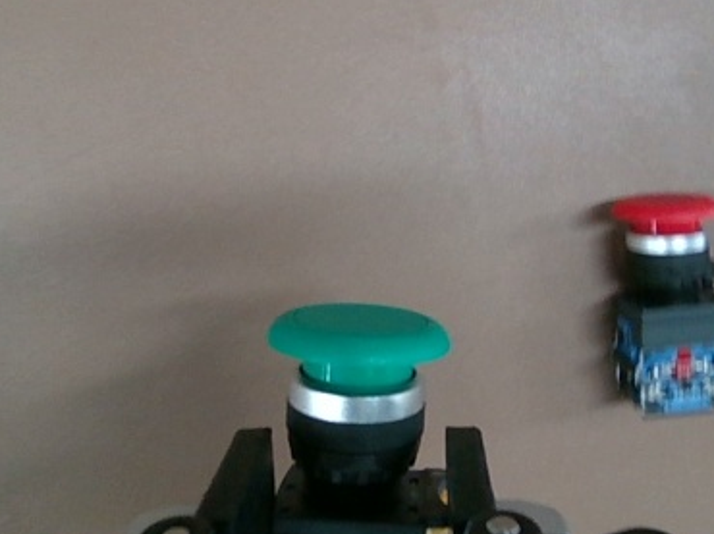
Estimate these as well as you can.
Estimate the distance between the camera and the spot at (703, 417). Give it in cm. Leave out the unit.
Answer:
29.4
What's the depth to the spot at (89, 488) (cm)? Leave out the unit.
Answer:
29.7
Say the depth of the red-capped button at (670, 303). Give it in cm. Leave out the unit.
Answer:
26.3
